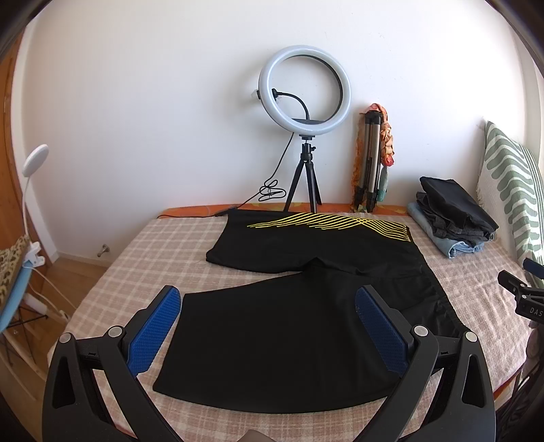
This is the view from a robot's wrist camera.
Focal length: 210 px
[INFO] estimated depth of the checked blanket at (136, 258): 43.2 centimeters
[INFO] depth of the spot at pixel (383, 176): 52.5 centimeters
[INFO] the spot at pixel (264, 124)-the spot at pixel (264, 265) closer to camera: the spot at pixel (264, 265)
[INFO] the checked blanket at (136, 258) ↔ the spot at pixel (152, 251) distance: 4.7 centimeters
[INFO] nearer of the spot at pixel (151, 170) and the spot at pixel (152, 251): the spot at pixel (152, 251)
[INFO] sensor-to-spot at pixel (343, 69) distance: 40.8 centimeters
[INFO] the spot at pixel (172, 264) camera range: 41.2 centimeters
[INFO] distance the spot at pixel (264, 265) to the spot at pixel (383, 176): 42.0 centimeters
